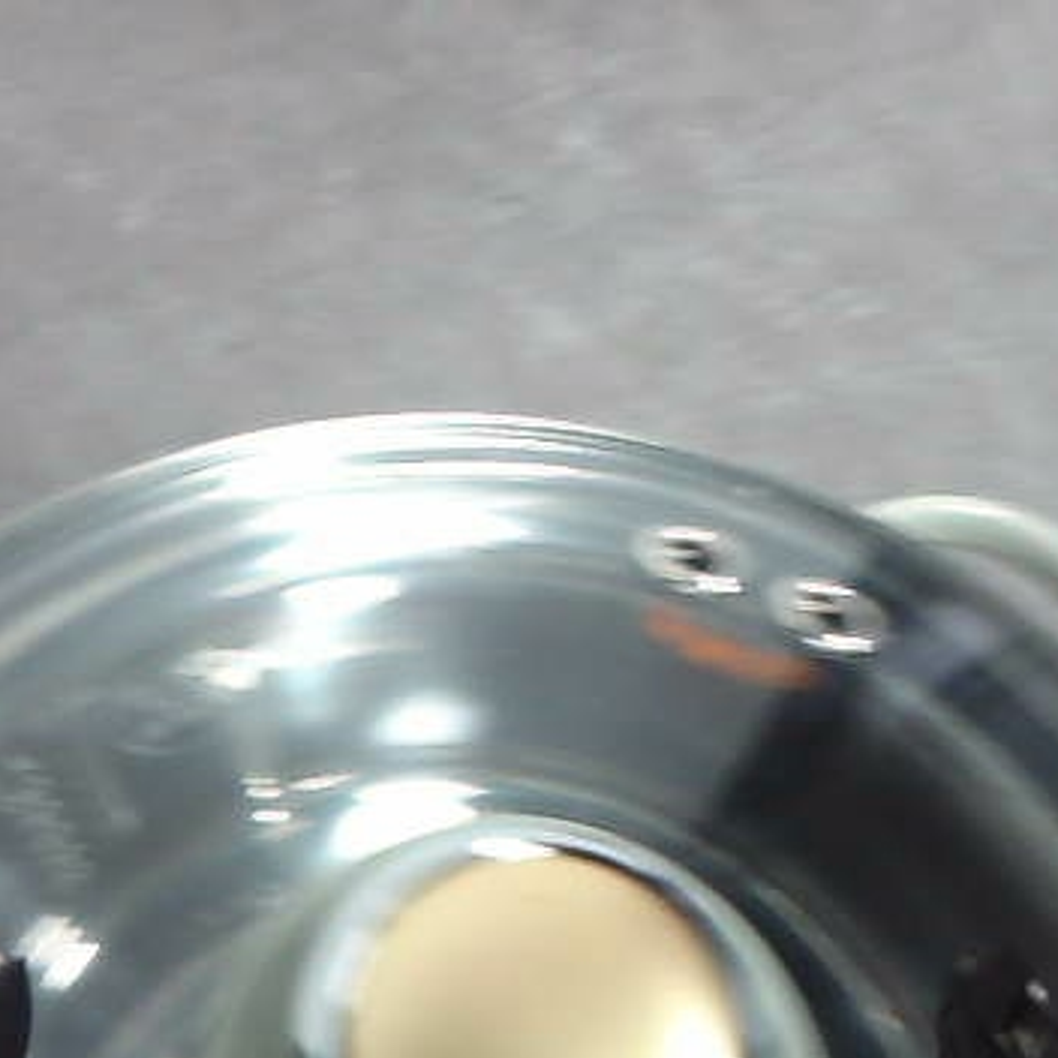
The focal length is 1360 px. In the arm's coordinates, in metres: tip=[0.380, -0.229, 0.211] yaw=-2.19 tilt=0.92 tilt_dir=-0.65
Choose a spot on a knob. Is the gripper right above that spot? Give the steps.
Knob: pixel (551, 1053)
Spot straight below the gripper: (492, 1010)
Error right in the image ≈ 0.006 m
Error up in the image ≈ -0.003 m
Image right, in the arm's axes = (cos(yaw), sin(yaw)) = (cos(-2.19), sin(-2.19)) = (-0.580, -0.814)
Image up, in the arm's axes = (-sin(yaw), cos(yaw)) = (0.814, -0.580)
Move = error right · image right + error up · image up = 0.006 · (-0.580, -0.814) + (-0.003) · (0.814, -0.580) = (-0.006, -0.003) m
New position = tip + move = (0.380, -0.229) + (-0.006, -0.003) = (0.374, -0.232) m
Length of the move = √((-0.006)² + (-0.003)²) = 0.007 m
Lined up (within 0.02 m)? 0.007 < 0.02, so yes
